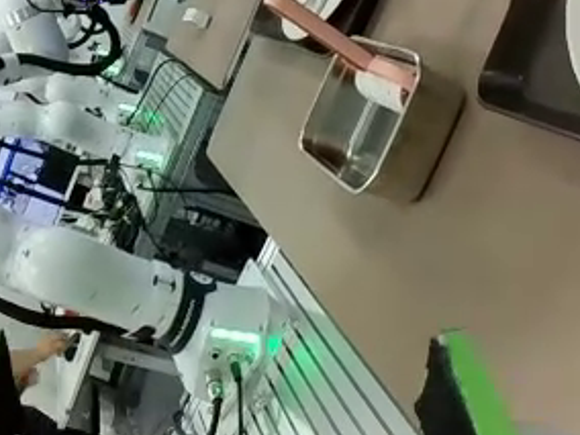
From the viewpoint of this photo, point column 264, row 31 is 111 centimeters away.
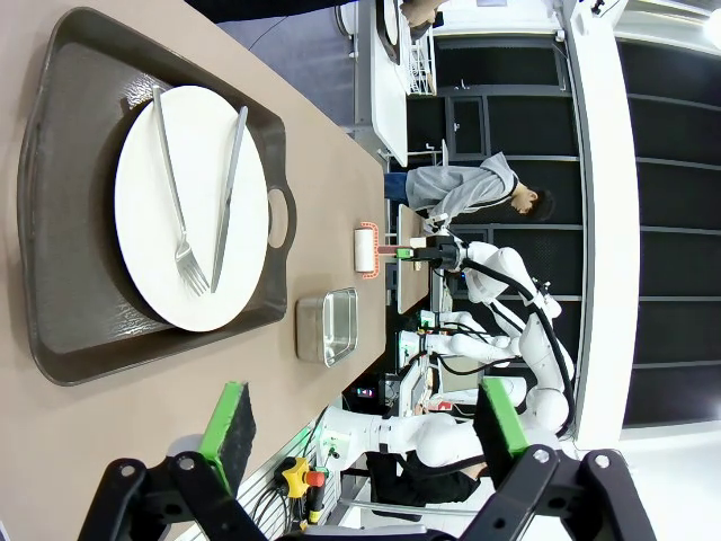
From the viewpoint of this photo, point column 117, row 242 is 31 centimeters away.
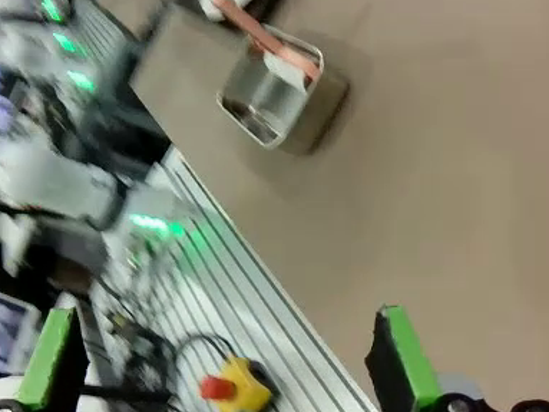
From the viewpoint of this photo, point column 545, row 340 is 35 centimeters away.
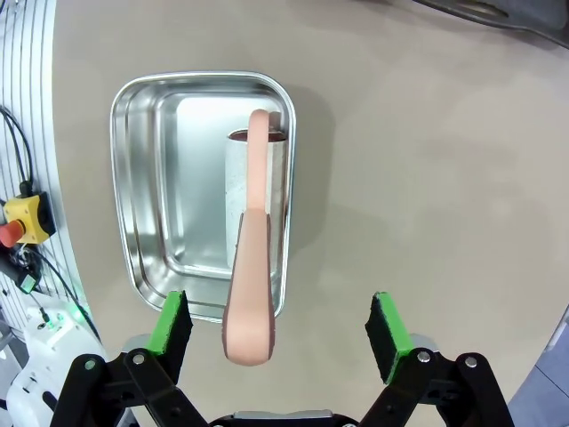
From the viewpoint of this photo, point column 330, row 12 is 20 centimeters away.
